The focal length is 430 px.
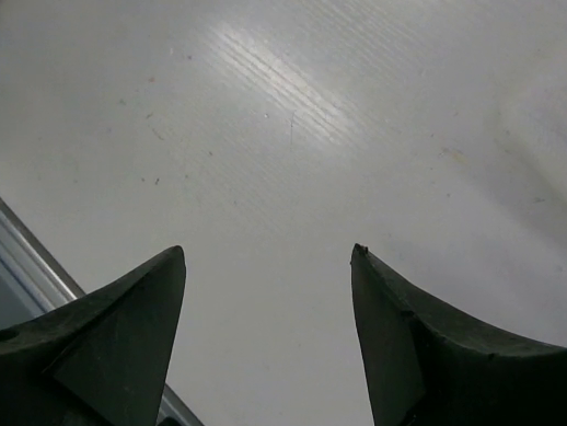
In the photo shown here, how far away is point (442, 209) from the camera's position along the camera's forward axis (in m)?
0.237

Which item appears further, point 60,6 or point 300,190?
point 60,6

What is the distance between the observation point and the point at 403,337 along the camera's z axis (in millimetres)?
84

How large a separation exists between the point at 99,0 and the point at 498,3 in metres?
0.278

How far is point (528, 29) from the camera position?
0.630ft

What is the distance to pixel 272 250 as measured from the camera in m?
0.307

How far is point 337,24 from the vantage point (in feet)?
0.773

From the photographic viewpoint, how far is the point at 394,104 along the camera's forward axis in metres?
0.233

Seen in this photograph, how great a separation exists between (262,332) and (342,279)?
0.089 meters

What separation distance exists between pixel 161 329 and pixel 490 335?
3.38 inches

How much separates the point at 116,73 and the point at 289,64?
15.6 centimetres

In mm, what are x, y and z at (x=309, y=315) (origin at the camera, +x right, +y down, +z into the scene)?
(18, 73, 307)

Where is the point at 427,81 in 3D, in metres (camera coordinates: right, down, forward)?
(0.074, -0.068, 0.221)

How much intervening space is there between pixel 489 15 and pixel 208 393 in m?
0.361

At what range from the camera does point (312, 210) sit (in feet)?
0.919

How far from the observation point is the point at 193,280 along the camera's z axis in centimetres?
35.9

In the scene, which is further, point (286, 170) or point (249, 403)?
point (249, 403)

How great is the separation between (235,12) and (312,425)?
304mm

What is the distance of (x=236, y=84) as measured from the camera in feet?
0.922

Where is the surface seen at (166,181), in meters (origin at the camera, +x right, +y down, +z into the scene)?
(-0.092, -0.025, 0.340)

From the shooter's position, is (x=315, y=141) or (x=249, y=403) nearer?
(x=315, y=141)

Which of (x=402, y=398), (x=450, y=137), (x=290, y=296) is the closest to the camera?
(x=402, y=398)

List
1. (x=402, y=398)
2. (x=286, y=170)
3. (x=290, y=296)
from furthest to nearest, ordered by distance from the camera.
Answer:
(x=290, y=296)
(x=286, y=170)
(x=402, y=398)
